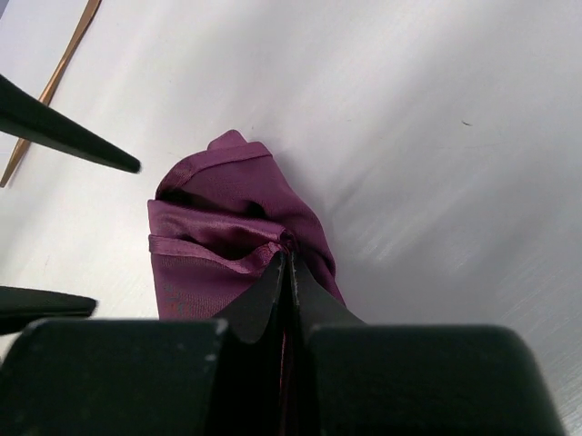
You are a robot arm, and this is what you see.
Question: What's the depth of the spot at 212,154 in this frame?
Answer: Maybe 162 millimetres.

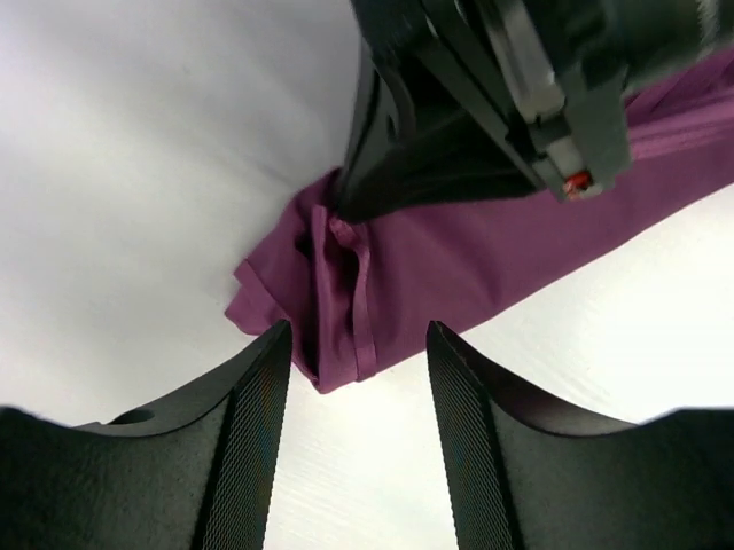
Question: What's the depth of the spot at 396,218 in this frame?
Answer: Maybe 196 millimetres.

